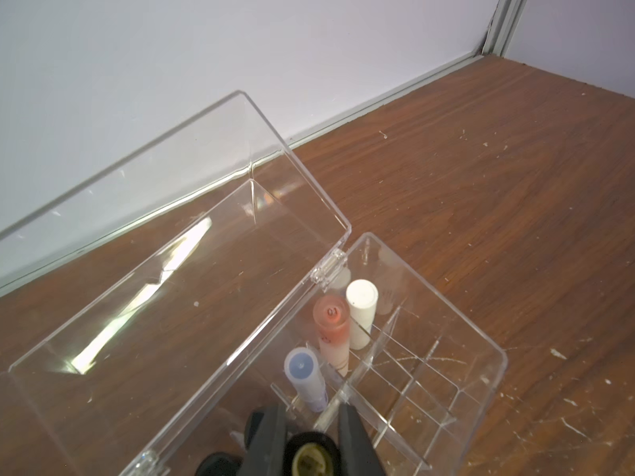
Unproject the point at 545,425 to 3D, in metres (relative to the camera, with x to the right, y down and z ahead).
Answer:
(0.150, 0.115, 0.172)

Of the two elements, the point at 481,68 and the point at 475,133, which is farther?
the point at 481,68

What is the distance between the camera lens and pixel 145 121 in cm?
30.9

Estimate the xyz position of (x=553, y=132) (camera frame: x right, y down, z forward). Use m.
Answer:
(0.299, -0.124, 0.362)

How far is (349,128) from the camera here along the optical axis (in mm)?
406

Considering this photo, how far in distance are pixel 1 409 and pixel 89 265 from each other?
0.139 metres

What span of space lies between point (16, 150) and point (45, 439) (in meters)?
0.253

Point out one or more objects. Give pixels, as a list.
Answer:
- open organizer (499, 357)

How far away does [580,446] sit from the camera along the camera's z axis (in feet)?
0.539

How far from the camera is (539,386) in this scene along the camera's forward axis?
187mm

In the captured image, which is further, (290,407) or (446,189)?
(446,189)

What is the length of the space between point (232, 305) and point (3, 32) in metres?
0.277

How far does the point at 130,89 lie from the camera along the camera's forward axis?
0.938ft

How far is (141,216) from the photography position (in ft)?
1.102

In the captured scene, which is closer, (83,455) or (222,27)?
(83,455)

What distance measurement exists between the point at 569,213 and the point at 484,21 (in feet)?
1.244

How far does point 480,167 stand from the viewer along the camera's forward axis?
0.330m

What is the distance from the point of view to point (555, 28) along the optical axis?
0.458 metres
